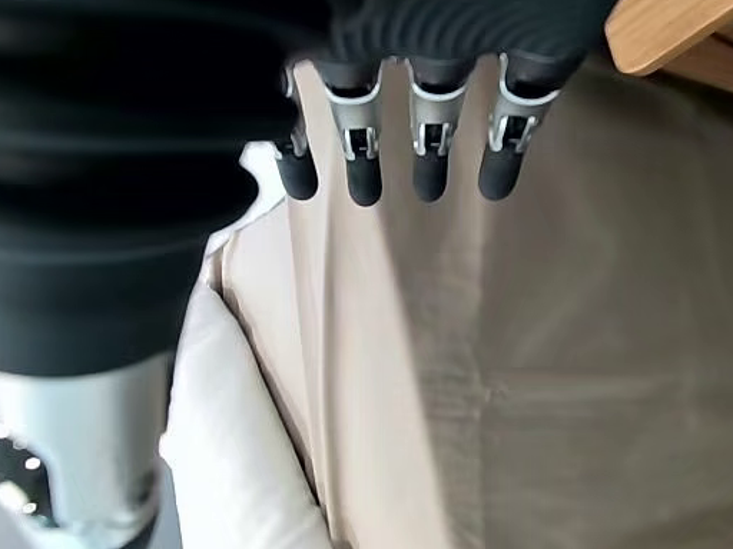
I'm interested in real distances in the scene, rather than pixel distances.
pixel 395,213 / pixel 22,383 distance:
29 centimeters
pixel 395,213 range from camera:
34 centimeters
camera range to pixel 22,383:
7 centimeters
